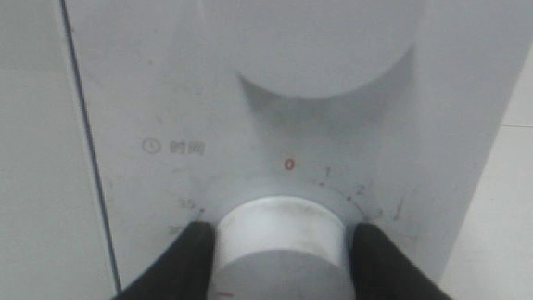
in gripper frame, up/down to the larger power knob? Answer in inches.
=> I'd say 2.6 inches up.
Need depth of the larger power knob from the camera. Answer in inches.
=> Around 2.9 inches.
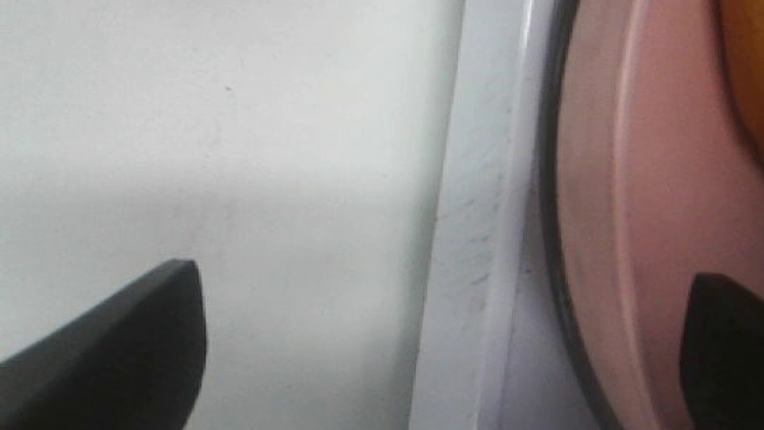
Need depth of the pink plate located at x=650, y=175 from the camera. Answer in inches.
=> Around 6.6 inches.
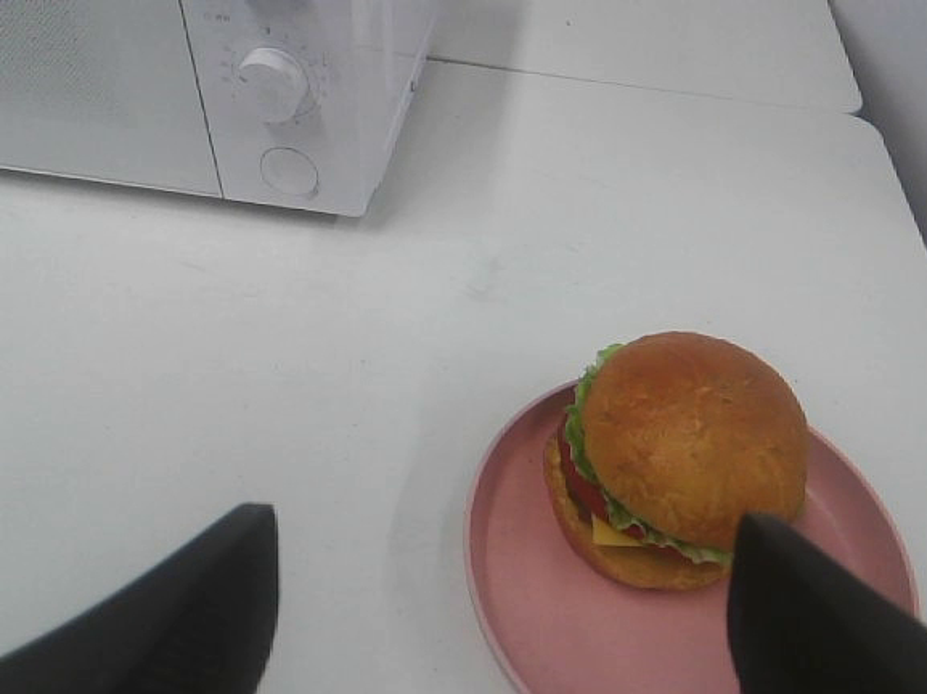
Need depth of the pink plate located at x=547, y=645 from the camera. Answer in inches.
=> Around 13.6 inches.
